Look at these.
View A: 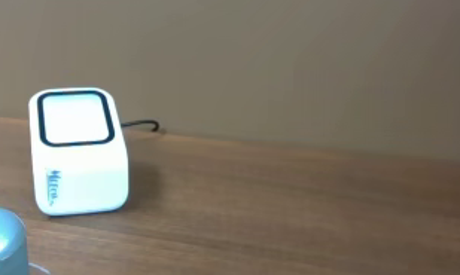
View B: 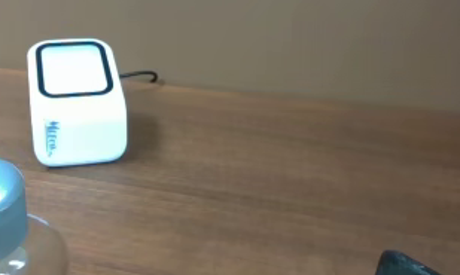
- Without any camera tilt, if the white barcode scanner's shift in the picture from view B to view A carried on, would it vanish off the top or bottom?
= bottom
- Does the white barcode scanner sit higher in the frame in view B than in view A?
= yes
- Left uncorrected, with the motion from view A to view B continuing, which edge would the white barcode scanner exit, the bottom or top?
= top
